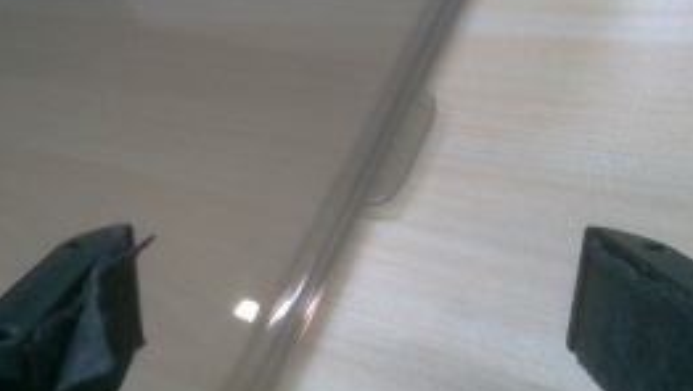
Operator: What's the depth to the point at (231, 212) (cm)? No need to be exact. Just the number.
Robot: 19
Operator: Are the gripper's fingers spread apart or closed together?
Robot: They are spread apart.
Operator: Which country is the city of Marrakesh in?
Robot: Morocco
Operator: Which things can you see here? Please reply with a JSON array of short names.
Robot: ["clear grey-tinted plastic object with a tab", "pale wood-grain surface", "two dark gripper fingers"]
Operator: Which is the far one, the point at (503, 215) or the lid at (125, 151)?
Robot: lid at (125, 151)
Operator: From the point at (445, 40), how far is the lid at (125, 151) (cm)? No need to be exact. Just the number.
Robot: 13
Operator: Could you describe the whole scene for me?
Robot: A see-through, grey-tinted plastic object with a raised edge and a small rounded tab lies on a pale wood-grain surface. Two dark gripper fingers reach in from the lower left and lower right corners. Bright reflections shine on the plastic near the bottom.
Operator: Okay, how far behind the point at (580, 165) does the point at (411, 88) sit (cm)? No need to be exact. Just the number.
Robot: 3
